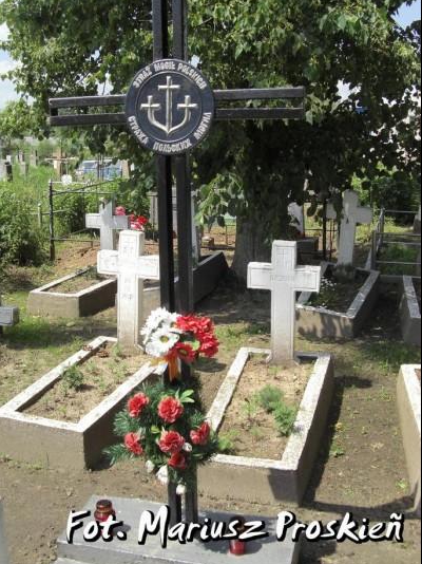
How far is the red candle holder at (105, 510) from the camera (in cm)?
265.8
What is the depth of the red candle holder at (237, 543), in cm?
246.5
